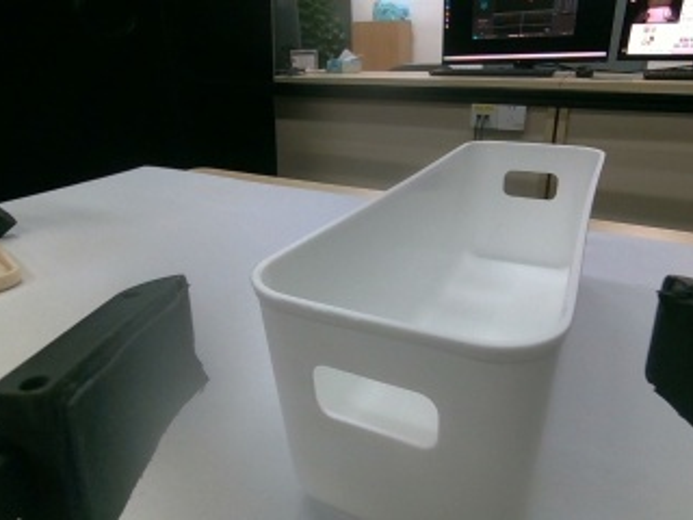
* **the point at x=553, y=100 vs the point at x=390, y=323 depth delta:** 0.949m
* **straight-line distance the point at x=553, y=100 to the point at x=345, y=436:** 1.125m
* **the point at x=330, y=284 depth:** 0.202m
